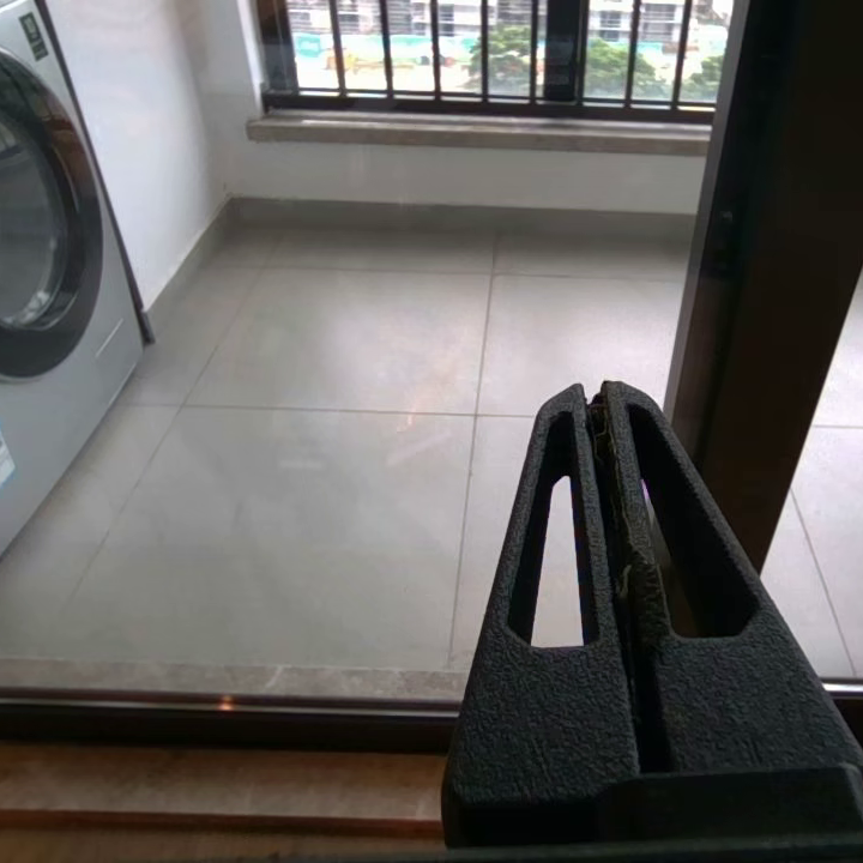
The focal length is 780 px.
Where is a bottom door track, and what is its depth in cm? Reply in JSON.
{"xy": [242, 720], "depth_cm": 103.7}
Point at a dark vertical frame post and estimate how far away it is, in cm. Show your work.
Position in the image: (782, 263)
Edges: (694, 233), (856, 285)
Span in the image = sqrt((856 - 694)^2 + (285 - 233)^2) = 170 px
True span: about 12.4 cm
Distance from the camera = focal length * true span / span in the image = 780 * 12.4 / 170 = 56.9 cm
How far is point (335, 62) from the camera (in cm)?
213.3
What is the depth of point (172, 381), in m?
1.637
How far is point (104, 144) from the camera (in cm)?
154.8
